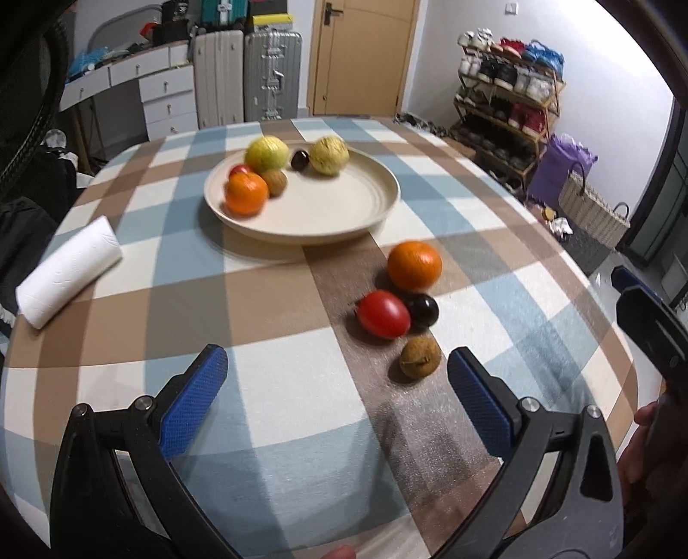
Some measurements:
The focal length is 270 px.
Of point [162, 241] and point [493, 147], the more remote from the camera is point [493, 147].
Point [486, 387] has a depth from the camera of 73 mm.
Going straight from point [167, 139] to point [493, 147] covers 1622 mm.
